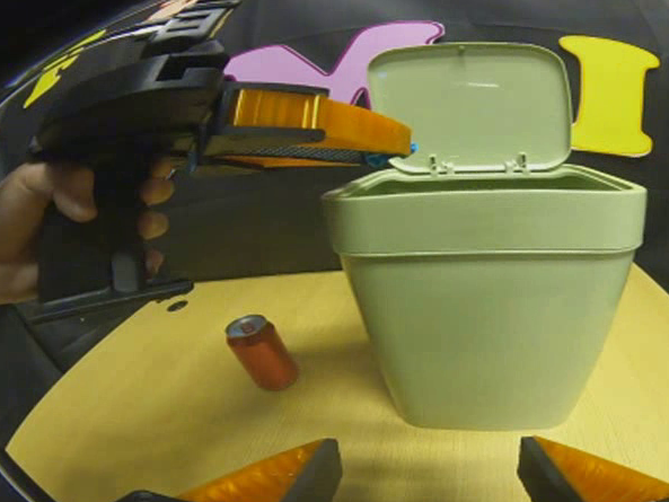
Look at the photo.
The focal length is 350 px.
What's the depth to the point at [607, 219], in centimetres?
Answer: The camera is 15.1 centimetres from the point at [607, 219].
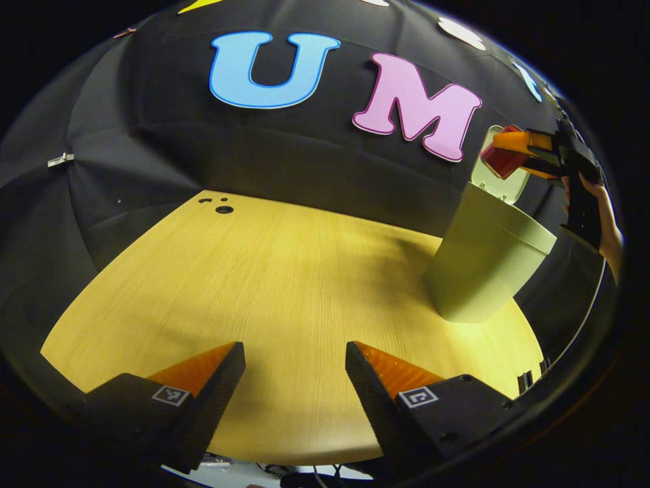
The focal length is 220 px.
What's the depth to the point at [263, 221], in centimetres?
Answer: The camera is 57.5 centimetres from the point at [263, 221].
